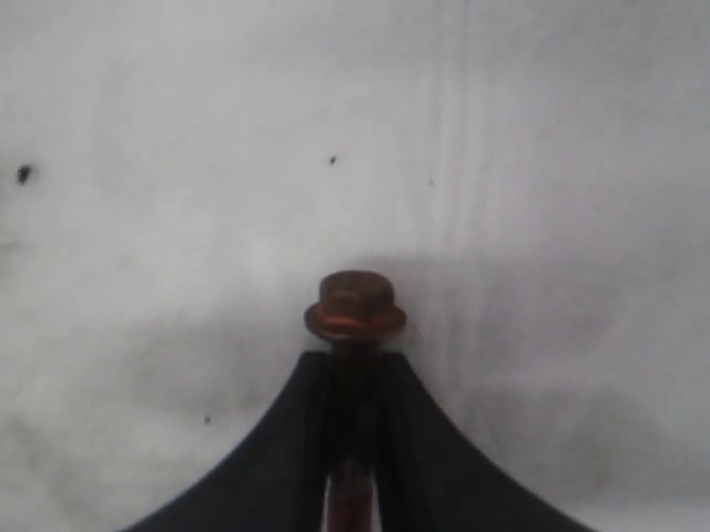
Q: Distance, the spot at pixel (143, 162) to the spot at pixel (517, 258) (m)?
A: Looks like 0.084 m.
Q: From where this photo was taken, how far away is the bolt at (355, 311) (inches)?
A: Roughly 4.0 in.
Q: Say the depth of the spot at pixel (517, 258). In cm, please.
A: Roughly 12.0 cm.
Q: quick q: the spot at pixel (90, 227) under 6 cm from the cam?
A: no
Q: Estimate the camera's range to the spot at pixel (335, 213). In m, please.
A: Maybe 0.118 m.
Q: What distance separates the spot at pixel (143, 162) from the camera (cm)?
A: Approximately 11.6 cm.
